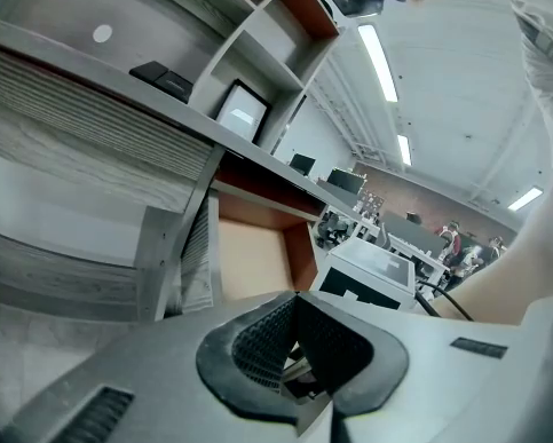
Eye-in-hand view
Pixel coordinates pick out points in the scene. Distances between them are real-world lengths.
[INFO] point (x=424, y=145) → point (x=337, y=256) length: 14.4 feet.
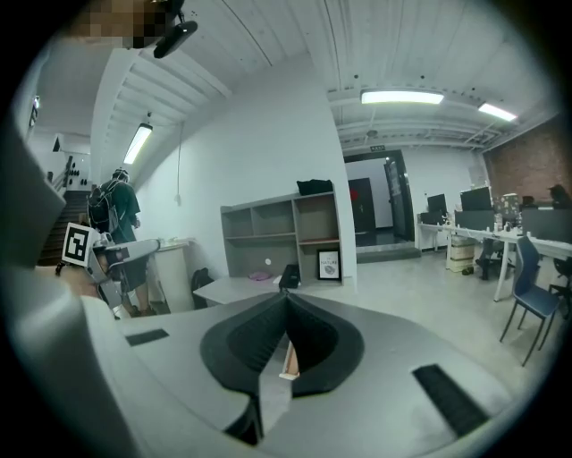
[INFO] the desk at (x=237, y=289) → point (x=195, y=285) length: 2.3 feet.
